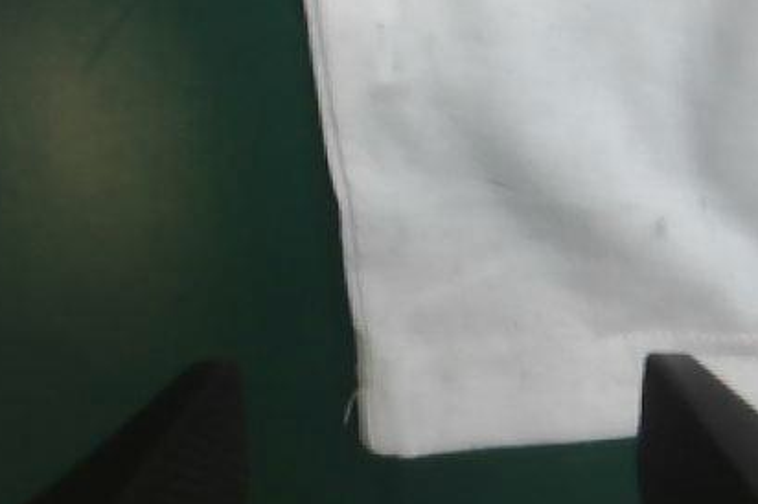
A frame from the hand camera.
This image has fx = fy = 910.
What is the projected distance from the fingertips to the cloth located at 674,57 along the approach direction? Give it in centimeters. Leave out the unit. 7.9
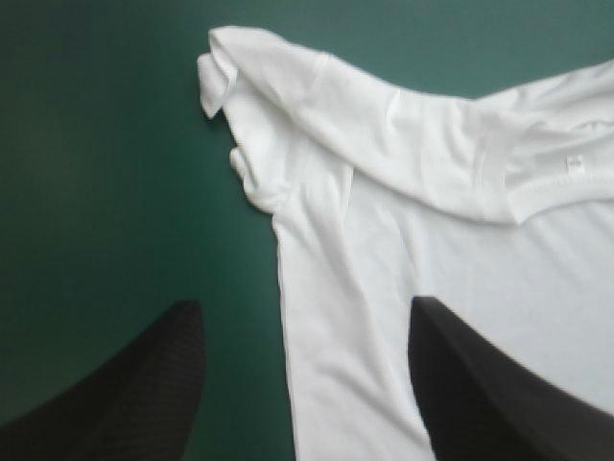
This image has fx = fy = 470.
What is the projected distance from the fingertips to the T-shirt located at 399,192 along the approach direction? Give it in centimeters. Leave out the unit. 27.2
